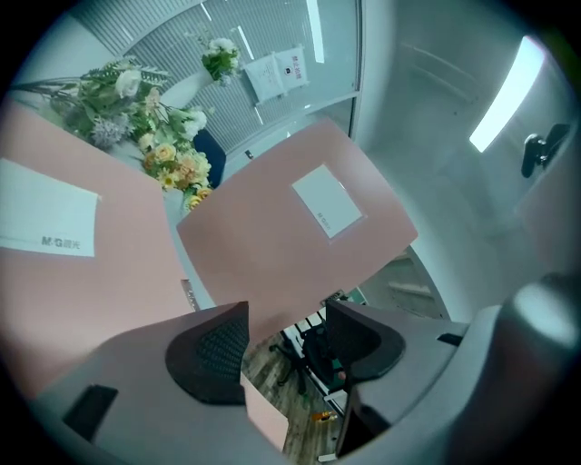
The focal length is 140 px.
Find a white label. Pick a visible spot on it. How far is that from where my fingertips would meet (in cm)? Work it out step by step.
Where the fingertips would meet: at (298, 298), depth ~ 11.0 cm
White label: at (320, 189), depth ~ 17.8 cm
Forward = object depth - fingertip depth = 17.8 - 11.0 = 6.8 cm
Right of the fingertips ~ 3.4 cm
Down from the fingertips ~ -11.6 cm
Straight-line distance = sqrt(forward**2 + right**2 + down**2) = sqrt(6.8**2 + 3.4**2 + (-11.6)**2) = 13.9 cm
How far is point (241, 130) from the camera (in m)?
0.954
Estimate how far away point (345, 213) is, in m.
0.174
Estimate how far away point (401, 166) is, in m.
1.831
